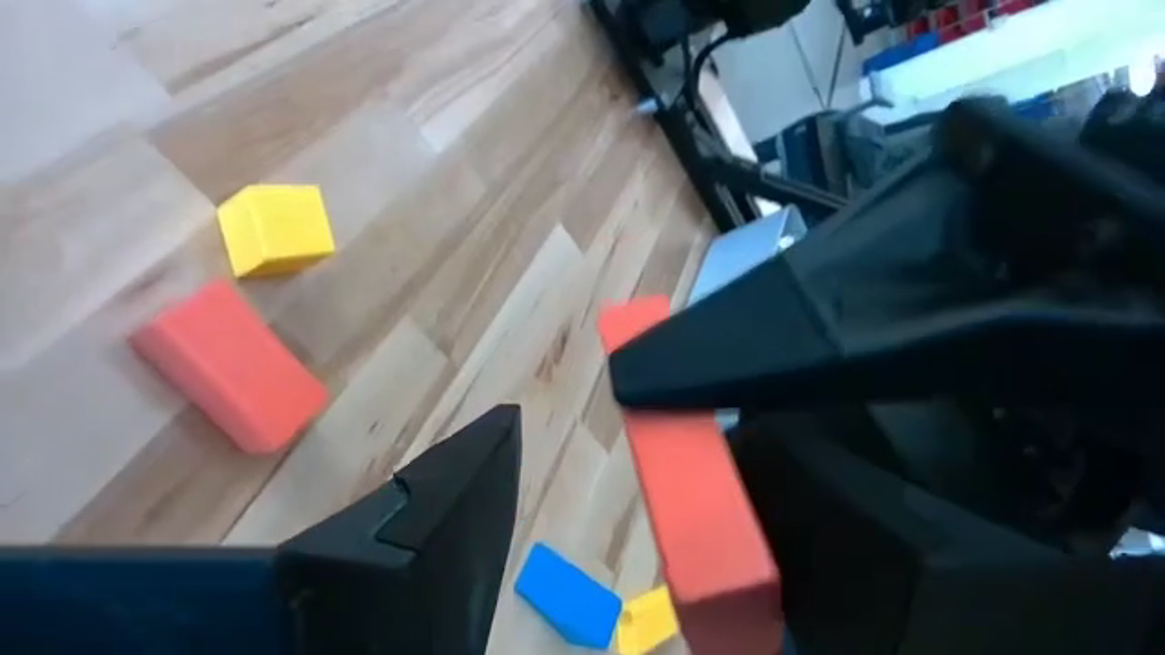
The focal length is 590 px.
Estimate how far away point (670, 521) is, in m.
0.086
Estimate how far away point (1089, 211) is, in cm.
7.8
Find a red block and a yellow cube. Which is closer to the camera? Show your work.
Red block: pixel (208, 342), depth ≈ 20.6 cm
Yellow cube: pixel (273, 219), depth ≈ 23.2 cm
Depths: 20.6 < 23.2
Closer to the camera: red block
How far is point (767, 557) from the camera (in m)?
0.081
